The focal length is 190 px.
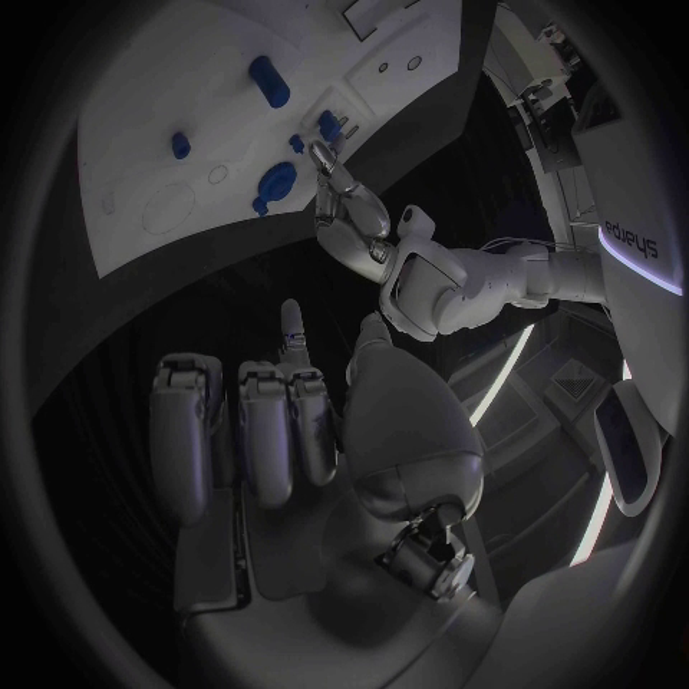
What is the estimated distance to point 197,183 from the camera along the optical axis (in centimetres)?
14.3

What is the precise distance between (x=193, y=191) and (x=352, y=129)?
0.744 feet

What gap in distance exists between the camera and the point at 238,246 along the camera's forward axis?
346 mm

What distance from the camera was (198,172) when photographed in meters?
0.135

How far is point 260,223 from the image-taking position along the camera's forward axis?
0.331m

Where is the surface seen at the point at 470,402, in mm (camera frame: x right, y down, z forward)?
(1542, 559, 1941)

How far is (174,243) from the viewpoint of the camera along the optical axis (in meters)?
0.188

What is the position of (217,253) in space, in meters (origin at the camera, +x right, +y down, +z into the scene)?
(-0.230, -0.136, 0.304)

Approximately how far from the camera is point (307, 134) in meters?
0.193

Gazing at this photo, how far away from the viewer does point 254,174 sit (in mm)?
201

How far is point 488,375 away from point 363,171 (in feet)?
8.562

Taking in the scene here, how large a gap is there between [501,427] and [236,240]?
2.679 m

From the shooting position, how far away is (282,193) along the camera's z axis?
0.821 ft

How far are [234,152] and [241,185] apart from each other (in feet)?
0.243

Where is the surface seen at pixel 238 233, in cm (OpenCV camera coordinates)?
(-18.5, -16.3, 30.3)

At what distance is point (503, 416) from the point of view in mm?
1734
